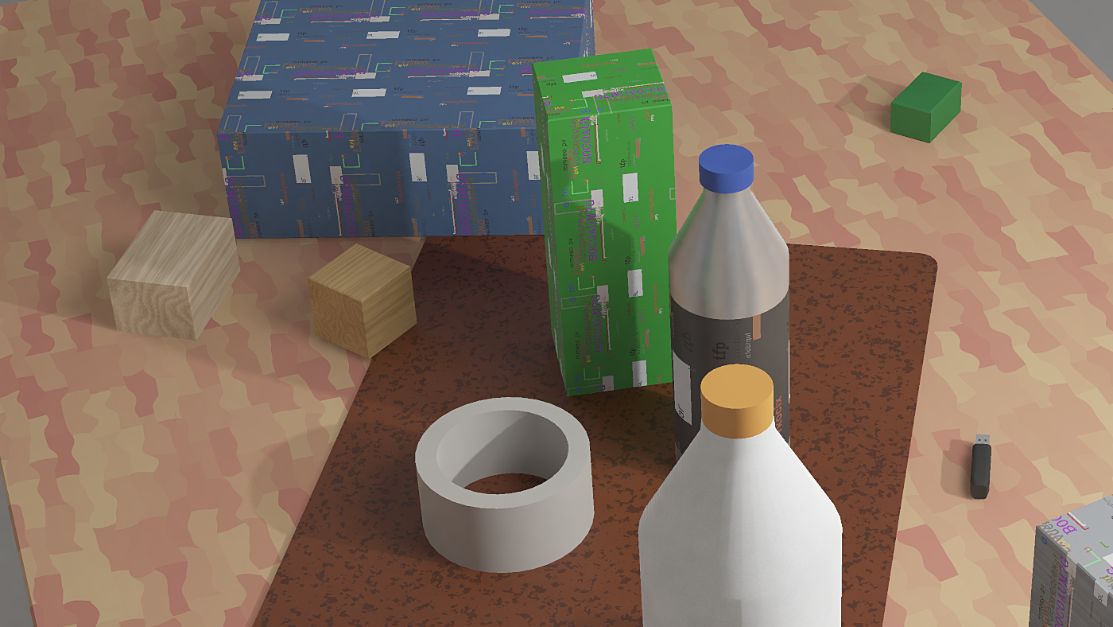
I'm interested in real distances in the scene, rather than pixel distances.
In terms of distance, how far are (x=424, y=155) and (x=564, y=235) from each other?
214 millimetres

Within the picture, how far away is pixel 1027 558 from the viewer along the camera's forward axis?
137.8 centimetres

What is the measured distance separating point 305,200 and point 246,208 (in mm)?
42

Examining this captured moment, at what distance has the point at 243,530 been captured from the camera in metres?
1.437

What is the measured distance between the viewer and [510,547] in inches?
54.30

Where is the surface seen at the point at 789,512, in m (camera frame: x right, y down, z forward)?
(0.098, 0.083, 1.023)

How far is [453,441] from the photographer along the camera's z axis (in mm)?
1428

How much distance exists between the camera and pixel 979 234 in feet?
5.374

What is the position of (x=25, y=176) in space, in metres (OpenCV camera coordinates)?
(-0.384, -0.099, 1.769)

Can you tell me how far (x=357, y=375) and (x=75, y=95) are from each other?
0.438 m

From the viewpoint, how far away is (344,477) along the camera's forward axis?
1.468m

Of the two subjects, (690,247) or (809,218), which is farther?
(809,218)

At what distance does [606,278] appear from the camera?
147.0cm

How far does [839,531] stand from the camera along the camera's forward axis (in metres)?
1.049

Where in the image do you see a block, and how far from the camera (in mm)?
(925,107), 1721 mm

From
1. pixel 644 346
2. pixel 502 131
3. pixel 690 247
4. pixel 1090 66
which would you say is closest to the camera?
pixel 690 247

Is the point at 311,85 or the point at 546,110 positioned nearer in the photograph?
the point at 546,110

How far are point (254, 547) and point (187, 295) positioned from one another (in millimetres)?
217
